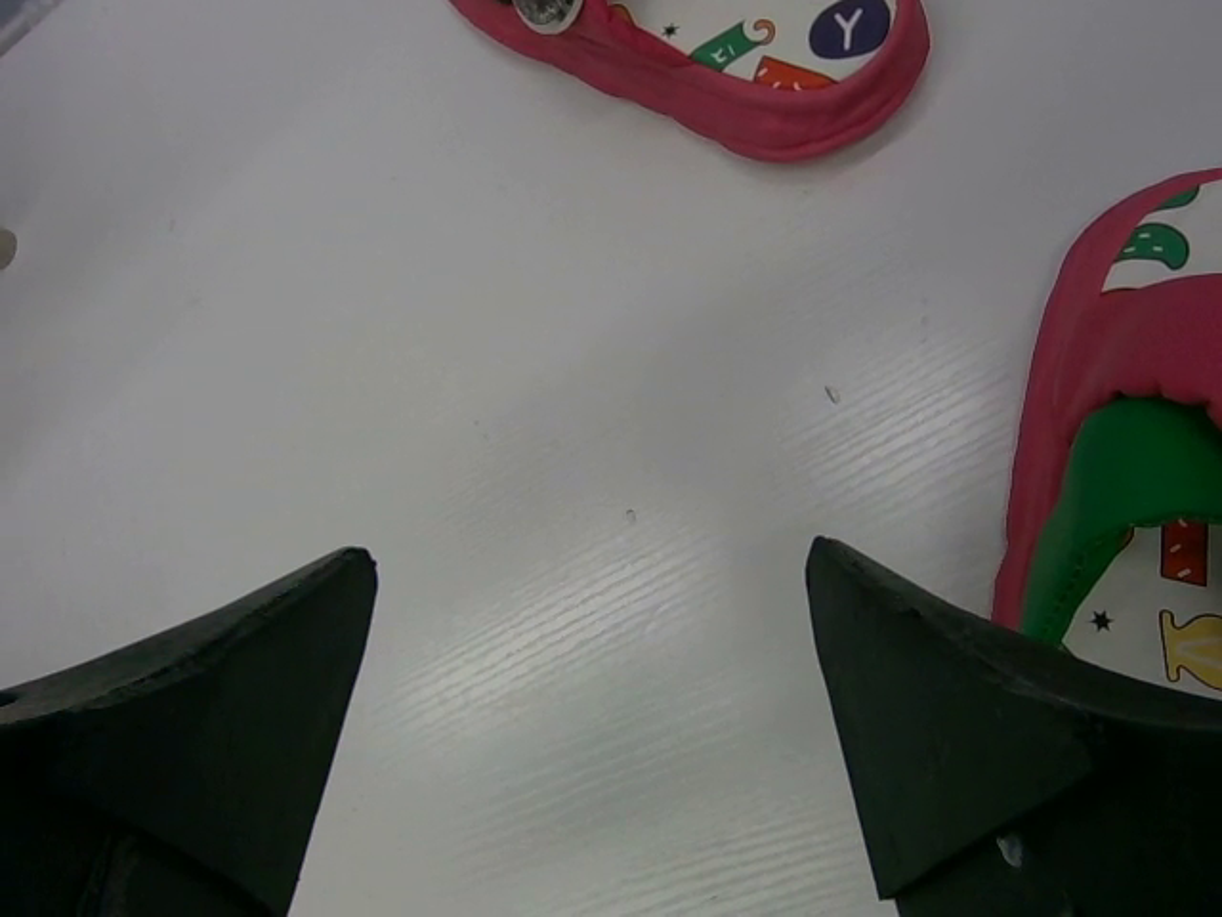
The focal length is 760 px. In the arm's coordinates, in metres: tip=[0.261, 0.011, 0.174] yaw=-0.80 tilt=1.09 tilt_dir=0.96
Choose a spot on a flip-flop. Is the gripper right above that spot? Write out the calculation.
Flip-flop: at (783, 81)
Going straight down, the gripper lands at: (739, 580)
Offset right in the picture: about 0.033 m
Offset up in the picture: about 0.173 m
Picture right, in the arm's axes = (cos(yaw), sin(yaw)) = (cos(-0.80), sin(-0.80)) = (0.697, -0.717)
Picture up, in the arm's axes = (-sin(yaw), cos(yaw)) = (0.717, 0.697)
Move = offset right * picture right + offset up * picture up = 0.033 * (0.697, -0.717) + 0.173 * (0.717, 0.697) = (0.147, 0.097) m
New position = tip + move = (0.261, 0.011) + (0.147, 0.097) = (0.408, 0.108) m
Length of the move = sqrt(0.147^2 + 0.097^2) = 0.176 m
Lined up (within 0.02 m)? 0.176 >= 0.02, so no
